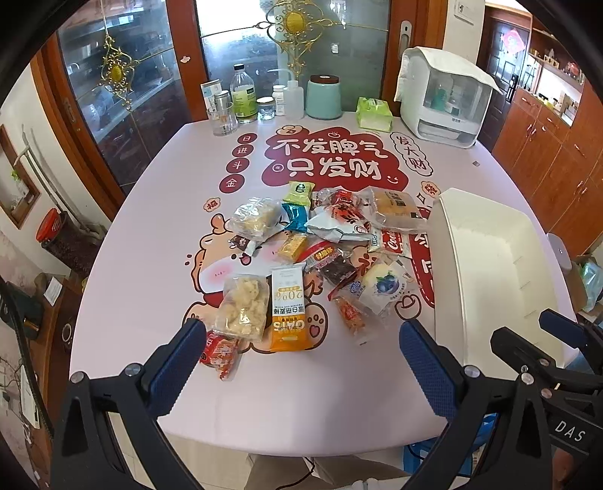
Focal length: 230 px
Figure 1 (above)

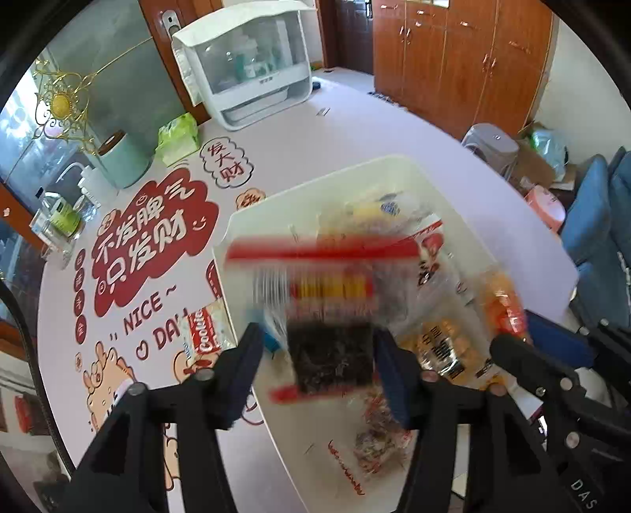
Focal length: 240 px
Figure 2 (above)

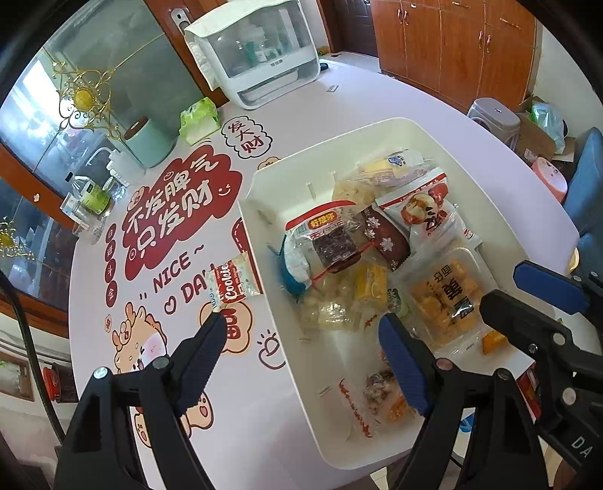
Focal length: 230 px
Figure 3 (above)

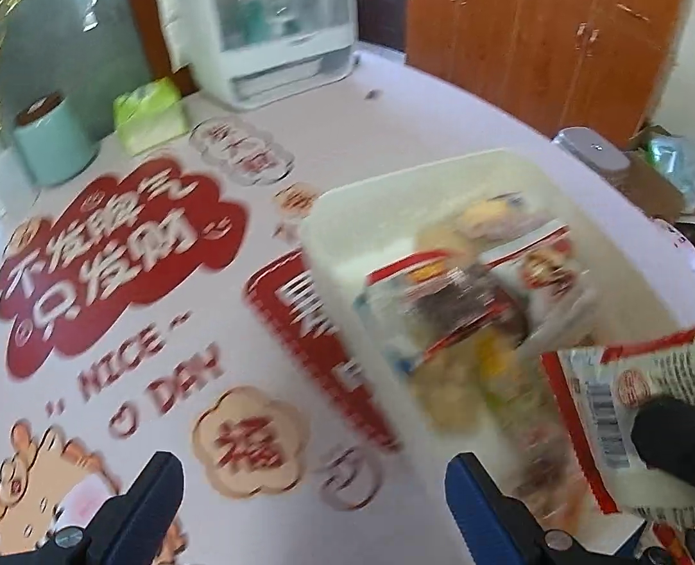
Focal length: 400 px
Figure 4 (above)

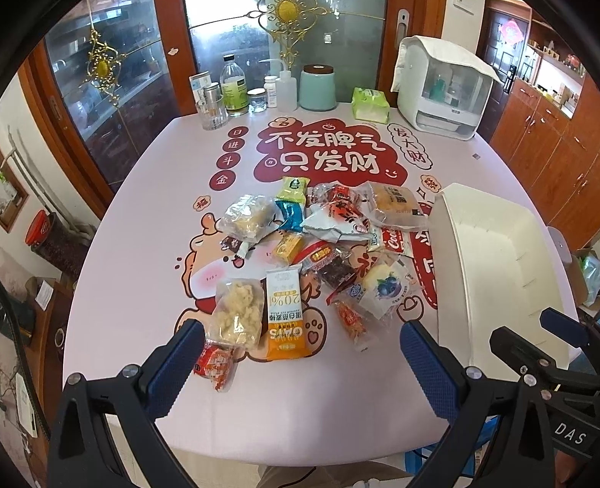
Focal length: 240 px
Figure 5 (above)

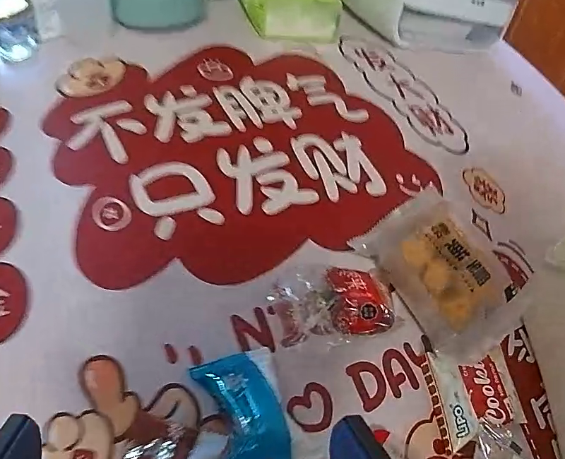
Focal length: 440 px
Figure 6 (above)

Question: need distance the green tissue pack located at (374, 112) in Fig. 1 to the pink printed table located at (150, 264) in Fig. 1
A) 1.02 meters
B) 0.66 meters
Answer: B)

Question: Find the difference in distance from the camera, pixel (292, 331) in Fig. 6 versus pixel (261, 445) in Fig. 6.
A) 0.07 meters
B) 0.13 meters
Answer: A)

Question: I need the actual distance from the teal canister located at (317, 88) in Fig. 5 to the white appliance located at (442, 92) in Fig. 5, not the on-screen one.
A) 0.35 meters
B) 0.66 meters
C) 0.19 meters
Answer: A)

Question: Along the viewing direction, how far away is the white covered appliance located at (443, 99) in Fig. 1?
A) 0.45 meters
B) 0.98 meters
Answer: A)

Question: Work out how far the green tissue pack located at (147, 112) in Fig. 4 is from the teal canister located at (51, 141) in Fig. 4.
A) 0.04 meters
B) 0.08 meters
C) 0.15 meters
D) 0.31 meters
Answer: C)

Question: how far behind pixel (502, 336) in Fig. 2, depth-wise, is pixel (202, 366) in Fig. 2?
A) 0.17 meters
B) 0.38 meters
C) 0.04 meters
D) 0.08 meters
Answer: A)

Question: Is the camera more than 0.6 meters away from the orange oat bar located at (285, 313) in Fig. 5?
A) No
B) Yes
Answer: A)

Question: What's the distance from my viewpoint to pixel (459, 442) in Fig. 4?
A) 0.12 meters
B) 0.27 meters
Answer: B)

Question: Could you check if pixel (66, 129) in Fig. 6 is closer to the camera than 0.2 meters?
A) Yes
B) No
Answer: B)

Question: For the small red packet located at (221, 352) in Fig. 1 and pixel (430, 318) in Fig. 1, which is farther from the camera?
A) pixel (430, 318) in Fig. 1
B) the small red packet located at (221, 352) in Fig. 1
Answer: A)

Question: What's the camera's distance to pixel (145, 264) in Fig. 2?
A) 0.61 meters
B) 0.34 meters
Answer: B)

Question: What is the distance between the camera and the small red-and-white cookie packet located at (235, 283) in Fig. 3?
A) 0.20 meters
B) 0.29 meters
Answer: B)

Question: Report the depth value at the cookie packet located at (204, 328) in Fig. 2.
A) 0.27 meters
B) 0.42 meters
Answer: A)

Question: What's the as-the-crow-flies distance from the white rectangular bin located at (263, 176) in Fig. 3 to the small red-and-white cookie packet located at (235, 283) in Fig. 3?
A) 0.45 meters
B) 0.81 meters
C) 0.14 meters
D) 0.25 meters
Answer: C)

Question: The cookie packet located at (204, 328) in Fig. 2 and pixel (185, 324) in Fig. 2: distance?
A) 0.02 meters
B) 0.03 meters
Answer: B)

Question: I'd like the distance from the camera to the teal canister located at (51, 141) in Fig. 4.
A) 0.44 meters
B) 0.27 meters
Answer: A)

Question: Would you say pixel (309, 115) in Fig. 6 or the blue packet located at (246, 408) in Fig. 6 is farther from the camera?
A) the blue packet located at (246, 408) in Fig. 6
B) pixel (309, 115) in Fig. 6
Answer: B)

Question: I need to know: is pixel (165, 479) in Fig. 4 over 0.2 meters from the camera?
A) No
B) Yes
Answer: A)

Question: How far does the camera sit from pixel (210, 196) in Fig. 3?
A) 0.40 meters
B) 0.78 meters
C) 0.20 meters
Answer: A)

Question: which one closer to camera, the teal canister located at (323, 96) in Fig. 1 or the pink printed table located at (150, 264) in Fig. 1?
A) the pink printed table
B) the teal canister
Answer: A)

